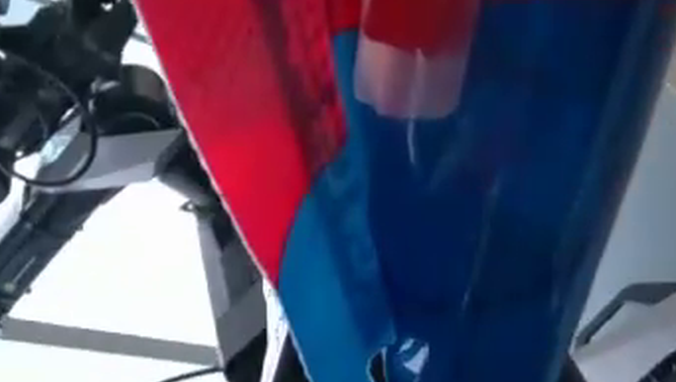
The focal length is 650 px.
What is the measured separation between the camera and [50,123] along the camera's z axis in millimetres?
584

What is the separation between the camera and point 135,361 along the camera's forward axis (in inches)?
72.26

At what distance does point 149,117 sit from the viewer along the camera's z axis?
0.601 metres

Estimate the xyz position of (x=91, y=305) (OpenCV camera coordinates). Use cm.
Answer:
(-72.9, 34.0, 189.7)

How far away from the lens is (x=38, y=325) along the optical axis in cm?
177.3

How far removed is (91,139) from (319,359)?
1.872 ft

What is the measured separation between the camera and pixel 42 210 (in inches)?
25.30

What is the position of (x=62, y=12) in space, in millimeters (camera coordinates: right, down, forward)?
(-236, -152, 562)

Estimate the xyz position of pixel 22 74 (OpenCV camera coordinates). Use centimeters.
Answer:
(-27.2, -10.0, 56.4)

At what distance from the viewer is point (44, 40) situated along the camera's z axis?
1.847ft

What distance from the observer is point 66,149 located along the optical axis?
59.5cm

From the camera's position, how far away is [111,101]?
592mm

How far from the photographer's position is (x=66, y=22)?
565 mm
